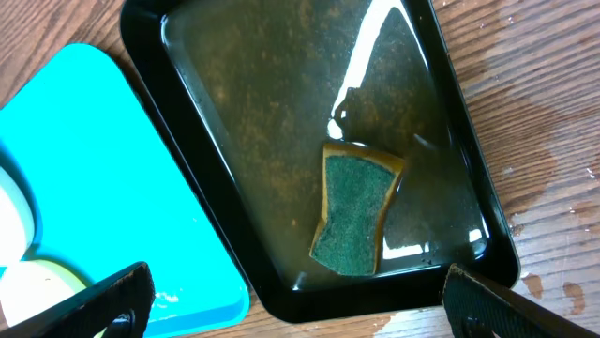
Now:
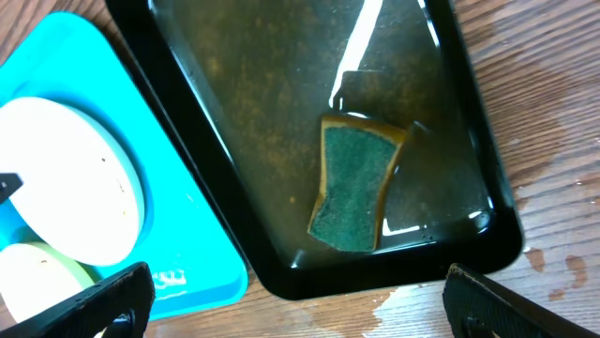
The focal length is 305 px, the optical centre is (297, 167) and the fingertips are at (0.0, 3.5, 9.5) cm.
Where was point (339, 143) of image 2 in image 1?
[340, 170]
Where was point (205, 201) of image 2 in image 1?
[209, 222]
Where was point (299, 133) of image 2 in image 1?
[301, 159]
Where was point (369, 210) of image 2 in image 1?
[369, 235]
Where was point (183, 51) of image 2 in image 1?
[192, 79]
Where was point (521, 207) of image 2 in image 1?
[517, 234]
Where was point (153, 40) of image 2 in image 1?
[164, 69]
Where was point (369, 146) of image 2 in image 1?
[369, 174]
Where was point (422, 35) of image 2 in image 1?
[416, 68]
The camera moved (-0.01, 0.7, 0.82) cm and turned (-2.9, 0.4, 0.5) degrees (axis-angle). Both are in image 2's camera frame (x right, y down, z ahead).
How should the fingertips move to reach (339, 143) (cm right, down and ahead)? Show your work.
Same point in image 1: (340, 170)
Lens distortion: small
Without the rotation = (340, 170) rotated by (2.9, -0.4, -0.5) degrees = (338, 154)
Disparity in y = 154 − 143 = 11 px
Pixels from centre = 154 − 167 = -13 px
Depth = (focal length × move down − pixels from centre × move ahead) / disparity = (305 × 0.7 − (-13) × 0.82) / 11 = (213.5 − (-10.66)) / 11 = 224.16 / 11 = 20.4 cm
Right of the camera = (x − centre x) × depth / focal length = (339 − 297) × 20.4 / 305 = 2.8 cm
Down from the camera = (y − centre y) × depth / focal length = (143 − 167) × 20.4 / 305 = -1.6 cm
From the fingertips = (right, down, depth) − fingertips = (2.8, -1.6, 20.4) − (0.0, 3.5, 9.5) = (2.8, -5.1, 10.9) cm
If I closed now, would that point be between the fingertips? no
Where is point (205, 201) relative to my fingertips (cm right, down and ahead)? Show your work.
Same point in image 1: (209, 222)
Lens distortion: small
Without the rotation = (209, 222) rotated by (2.9, -0.4, -0.5) degrees = (208, 207)
Disparity in y = 207 − 201 = 6 px, too small to triangulate
Estimated depth ≈ 28.6 cm
Right of the camera = (x − centre x) × depth / focal length = (205 − 297) × 28.6 / 305 = -8.6 cm
Down from the camera = (y − centre y) × depth / focal length = (201 − 167) × 28.6 / 305 = 3.2 cm
From the fingertips = (right, down, depth) − fingertips = (-8.6, 3.2, 28.6) − (0.0, 3.5, 9.5) = (-8.6, -0.3, 19.1) cm
If I closed now, would that point be between the fingertips? no
